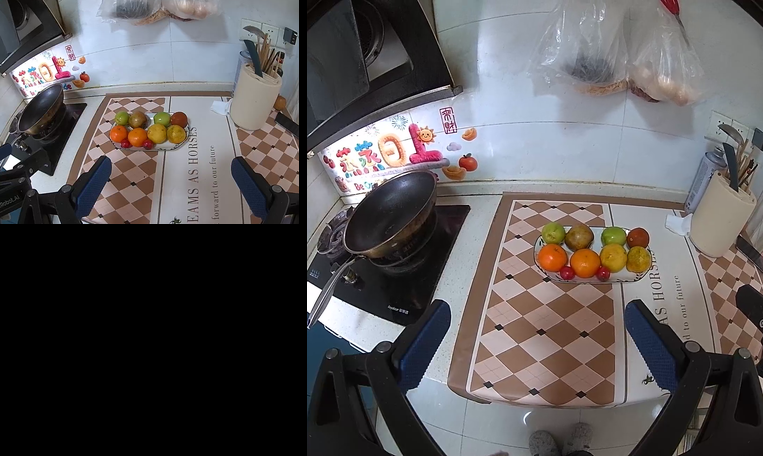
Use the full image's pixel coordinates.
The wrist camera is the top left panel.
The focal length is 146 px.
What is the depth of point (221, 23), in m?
0.431
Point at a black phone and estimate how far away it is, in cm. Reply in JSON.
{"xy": [289, 125], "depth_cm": 46.3}
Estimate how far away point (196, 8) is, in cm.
32.1
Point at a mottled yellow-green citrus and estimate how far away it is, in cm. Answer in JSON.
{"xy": [176, 134], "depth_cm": 42.3}
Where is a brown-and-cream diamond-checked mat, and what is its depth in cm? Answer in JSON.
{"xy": [129, 175], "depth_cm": 40.5}
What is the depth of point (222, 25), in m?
0.438
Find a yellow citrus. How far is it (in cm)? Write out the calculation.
Location: (157, 133)
Edge pixels: (157, 123), (157, 143)
Size in pixels = 143 - 123 = 20 px
Physical size ≈ 6.2 cm
Distance = focal length * physical size / size in pixels = 146 * 6.2 / 20 = 45.3 cm
